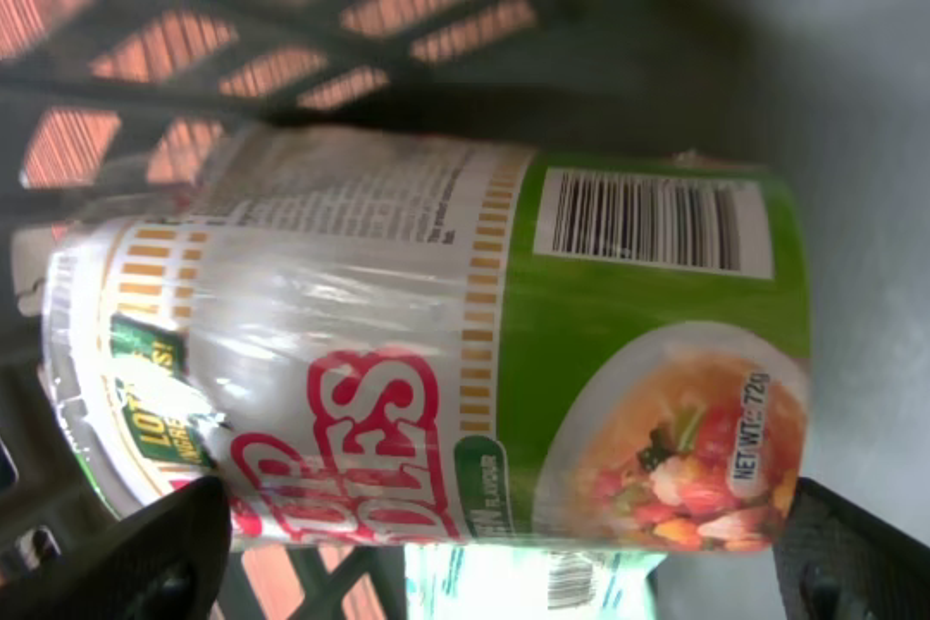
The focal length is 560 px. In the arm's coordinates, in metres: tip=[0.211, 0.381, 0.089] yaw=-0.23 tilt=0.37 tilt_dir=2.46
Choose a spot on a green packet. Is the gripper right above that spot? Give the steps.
Green packet: at (476, 579)
Where the gripper would land: (488, 509)
Error right in the image ≈ -0.015 m
Error up in the image ≈ -0.050 m
Image right, in the arm's axes = (cos(yaw), sin(yaw)) = (cos(-0.23), sin(-0.23)) = (0.974, -0.228)
Image up, in the arm's axes = (-sin(yaw), cos(yaw)) = (0.228, 0.974)
Move = error right · image right + error up · image up = -0.015 · (0.974, -0.228) + (-0.050) · (0.228, 0.974) = (-0.026, -0.045) m
Goal = tip + move = (0.211, 0.381) + (-0.026, -0.045) = (0.185, 0.336) m
Distance to move = √((-0.026)² + (-0.045)²) = 0.052 m
Lined up (within 0.02 m)? 0.052 ≥ 0.02, so no
